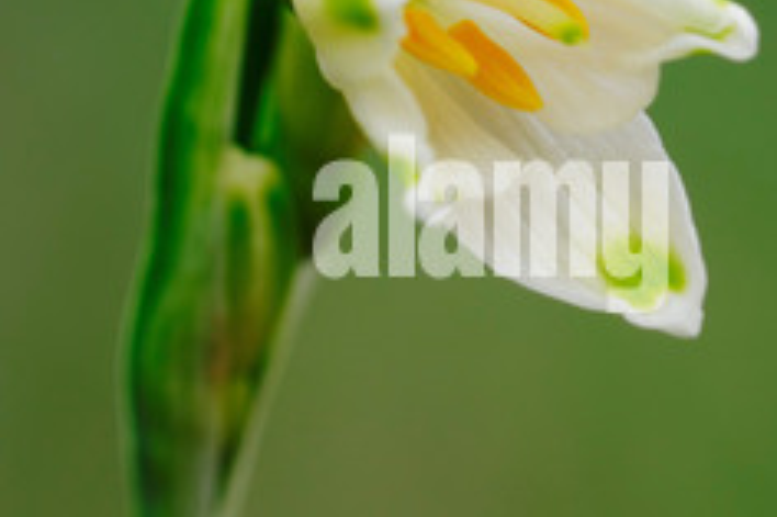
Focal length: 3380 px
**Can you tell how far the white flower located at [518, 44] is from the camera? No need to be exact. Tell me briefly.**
In this image, the depth of the white flower located at [518, 44] is roughly 14 centimeters.

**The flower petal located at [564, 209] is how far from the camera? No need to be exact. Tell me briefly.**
The flower petal located at [564, 209] sits 14 centimeters from the camera.

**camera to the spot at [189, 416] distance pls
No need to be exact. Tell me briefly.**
The distance between the lens and the spot at [189, 416] is 15 centimeters.

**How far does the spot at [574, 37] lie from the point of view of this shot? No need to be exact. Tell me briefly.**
Seen from the camera, the spot at [574, 37] lies at a depth of 14 centimeters.

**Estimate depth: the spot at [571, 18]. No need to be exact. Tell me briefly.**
From the lens, the spot at [571, 18] is about 14 centimeters away.

